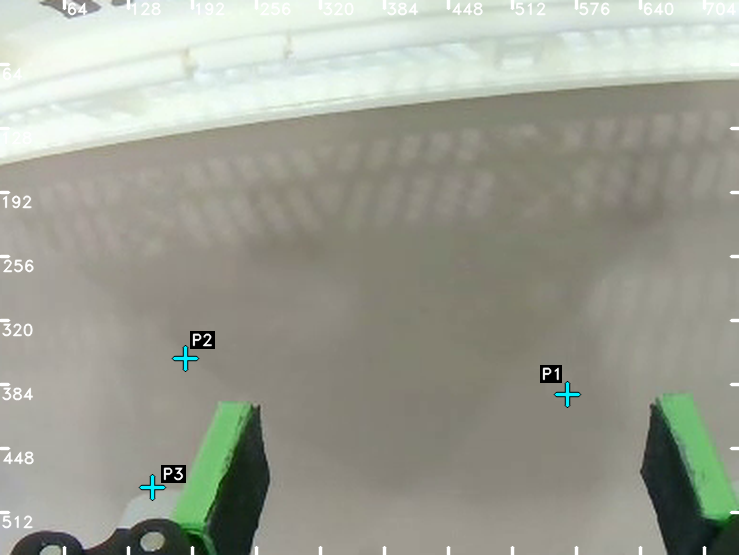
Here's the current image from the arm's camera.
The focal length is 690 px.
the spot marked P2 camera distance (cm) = 27.1
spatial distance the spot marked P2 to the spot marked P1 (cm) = 14.9
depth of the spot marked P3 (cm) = 27.6
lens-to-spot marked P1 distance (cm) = 24.7
